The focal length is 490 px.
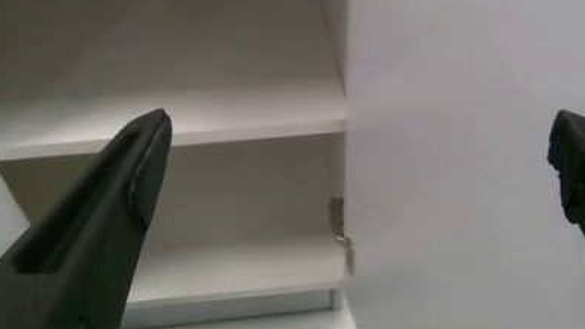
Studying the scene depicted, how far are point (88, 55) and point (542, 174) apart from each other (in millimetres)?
576

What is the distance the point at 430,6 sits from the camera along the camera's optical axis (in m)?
0.267

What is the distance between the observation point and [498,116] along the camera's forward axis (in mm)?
220

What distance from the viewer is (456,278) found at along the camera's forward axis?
31.0 centimetres

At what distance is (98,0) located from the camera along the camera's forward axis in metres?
0.723

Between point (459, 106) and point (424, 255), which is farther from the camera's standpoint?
point (424, 255)

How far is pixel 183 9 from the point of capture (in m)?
0.686

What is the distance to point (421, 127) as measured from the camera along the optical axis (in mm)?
316

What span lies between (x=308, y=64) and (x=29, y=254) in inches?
20.07

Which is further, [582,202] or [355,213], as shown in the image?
[355,213]

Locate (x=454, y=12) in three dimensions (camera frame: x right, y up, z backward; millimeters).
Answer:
(83, 78, -241)

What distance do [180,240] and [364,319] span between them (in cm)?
28.9

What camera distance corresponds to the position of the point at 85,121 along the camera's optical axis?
1.716 ft

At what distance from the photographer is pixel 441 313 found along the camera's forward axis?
0.345m

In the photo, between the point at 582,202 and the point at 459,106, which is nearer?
the point at 582,202

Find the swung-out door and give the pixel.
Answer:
(573, 92)

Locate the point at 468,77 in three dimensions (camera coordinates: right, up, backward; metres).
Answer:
(0.089, 0.044, -0.240)

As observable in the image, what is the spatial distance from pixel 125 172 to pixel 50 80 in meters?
0.555
